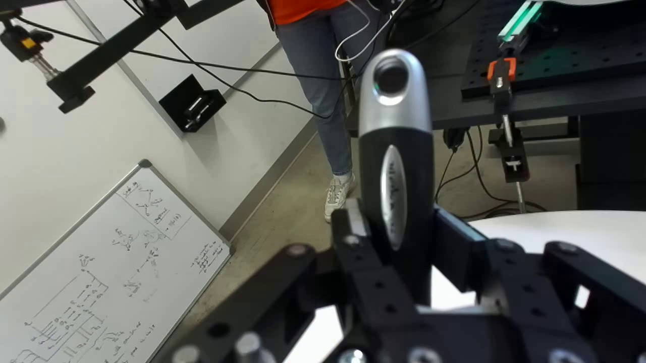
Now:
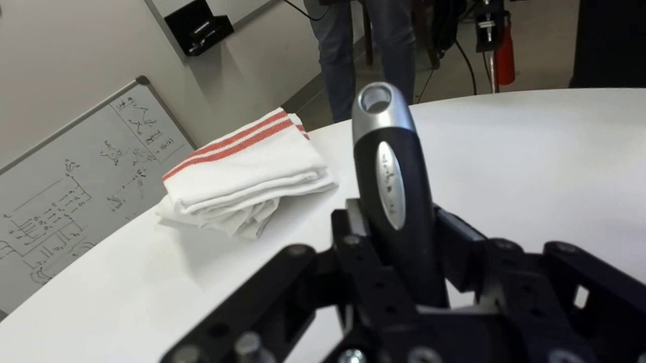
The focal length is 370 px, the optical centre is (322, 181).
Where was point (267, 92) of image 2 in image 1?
[262, 151]
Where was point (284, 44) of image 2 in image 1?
[272, 102]
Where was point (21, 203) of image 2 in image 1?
[41, 307]
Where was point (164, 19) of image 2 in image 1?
[159, 103]
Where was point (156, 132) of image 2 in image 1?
[163, 210]
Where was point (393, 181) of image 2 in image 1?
moved
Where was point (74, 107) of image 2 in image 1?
[83, 203]
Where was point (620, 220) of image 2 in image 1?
out of view
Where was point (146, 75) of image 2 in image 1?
[148, 158]
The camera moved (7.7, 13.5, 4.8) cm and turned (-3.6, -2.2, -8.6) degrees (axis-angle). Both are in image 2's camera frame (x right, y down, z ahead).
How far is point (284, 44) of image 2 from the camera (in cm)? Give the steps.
In image 1: (272, 102)
Lens distortion: small
Without the rotation = (272, 102) rotated by (3.6, 2.2, 8.6) degrees = (300, 72)
Disparity in y = 72 − 44 = 28 px
Pixels from centre = 72 − 181 = -109 px
Depth = (focal length × move down − pixels from centre × move ahead) / disparity = (370 × 13.5 − (-109) × 4.8) / 28 = (4995 − (-523.2)) / 28 = 5518.2 / 28 = 197.1 cm
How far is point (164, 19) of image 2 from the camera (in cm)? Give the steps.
In image 1: (159, 103)
Lens distortion: small
Without the rotation = (159, 103) rotated by (3.6, 2.2, 8.6) degrees = (188, 57)
Disparity in y = 57 − 19 = 38 px
Pixels from centre = 57 − 181 = -124 px
Depth = (focal length × move down − pixels from centre × move ahead) / disparity = (370 × 13.5 − (-124) × 4.8) / 38 = (4995 − (-595.2)) / 38 = 5590.2 / 38 = 147.1 cm
